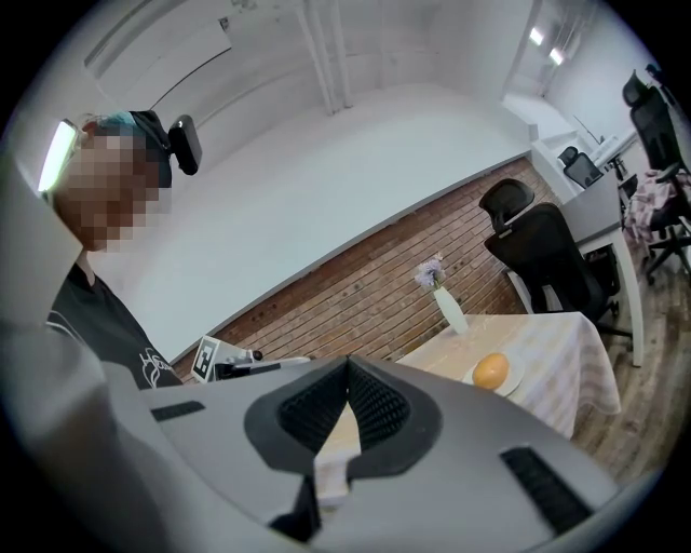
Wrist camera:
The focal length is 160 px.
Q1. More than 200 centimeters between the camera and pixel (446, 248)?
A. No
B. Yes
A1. A

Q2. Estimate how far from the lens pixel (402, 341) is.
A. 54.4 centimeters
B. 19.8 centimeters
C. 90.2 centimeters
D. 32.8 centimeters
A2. C

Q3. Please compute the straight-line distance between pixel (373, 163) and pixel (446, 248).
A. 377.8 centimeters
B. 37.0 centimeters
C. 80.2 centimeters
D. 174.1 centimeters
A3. C

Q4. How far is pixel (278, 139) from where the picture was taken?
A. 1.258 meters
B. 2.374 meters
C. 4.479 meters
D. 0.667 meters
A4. A

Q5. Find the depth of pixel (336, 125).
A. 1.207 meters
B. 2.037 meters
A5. A

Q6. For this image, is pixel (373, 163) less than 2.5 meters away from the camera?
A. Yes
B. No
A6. A

